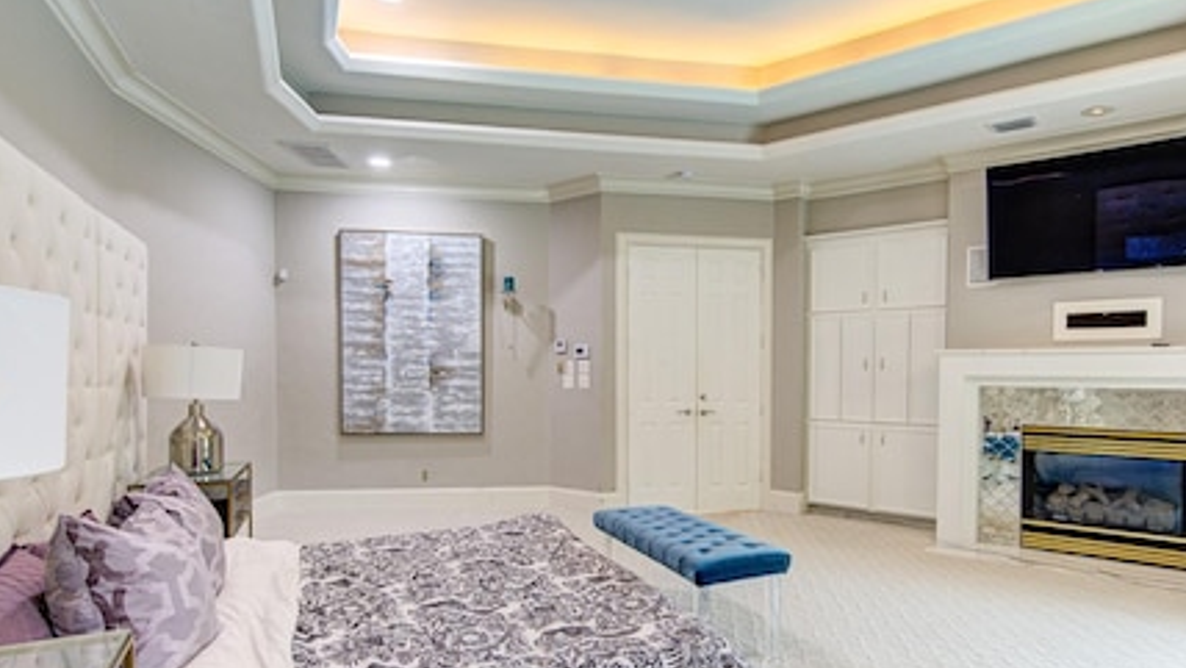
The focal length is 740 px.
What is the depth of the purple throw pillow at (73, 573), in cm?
168.1
